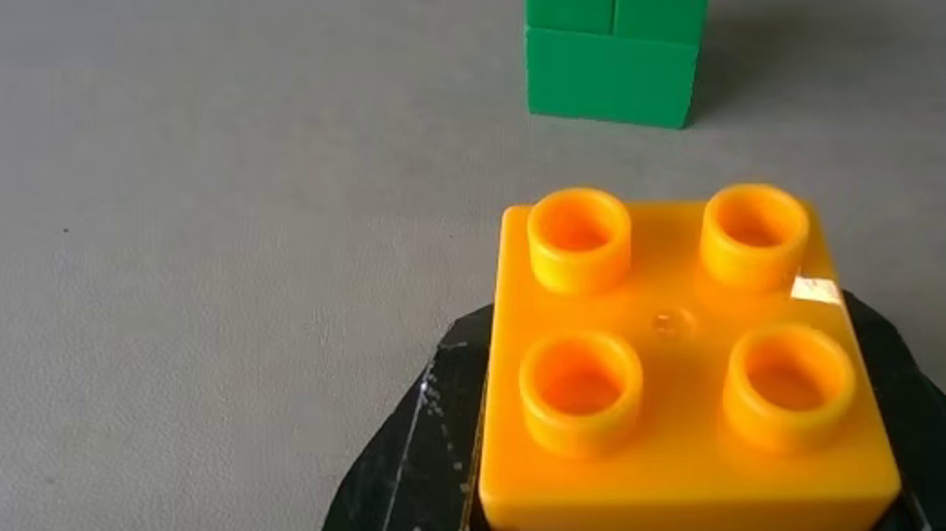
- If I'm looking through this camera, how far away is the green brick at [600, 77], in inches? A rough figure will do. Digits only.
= 5
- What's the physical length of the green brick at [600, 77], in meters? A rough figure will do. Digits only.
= 0.03
